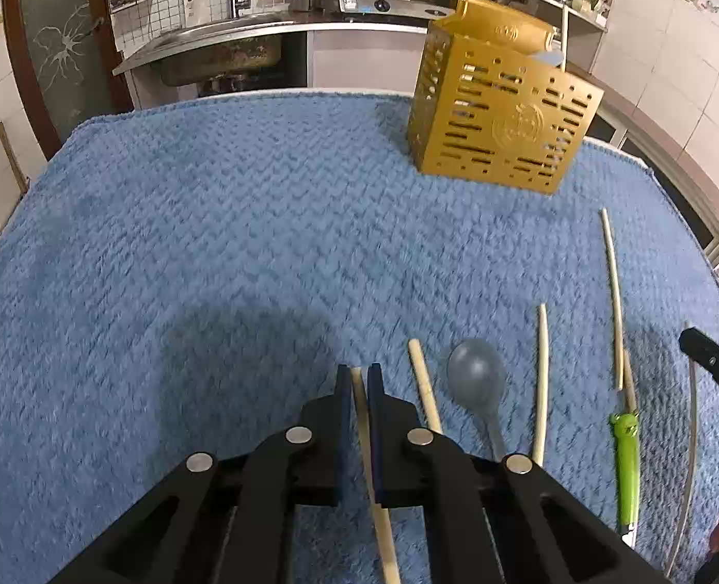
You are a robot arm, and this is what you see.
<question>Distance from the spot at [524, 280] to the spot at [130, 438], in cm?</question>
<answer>27.0</answer>
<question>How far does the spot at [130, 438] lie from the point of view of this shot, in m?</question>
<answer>0.126</answer>
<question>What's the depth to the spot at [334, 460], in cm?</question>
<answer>6.6</answer>
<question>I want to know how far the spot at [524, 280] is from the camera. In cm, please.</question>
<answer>20.8</answer>
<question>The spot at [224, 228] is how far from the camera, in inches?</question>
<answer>8.2</answer>
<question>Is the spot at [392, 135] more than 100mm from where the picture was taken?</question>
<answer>Yes.</answer>
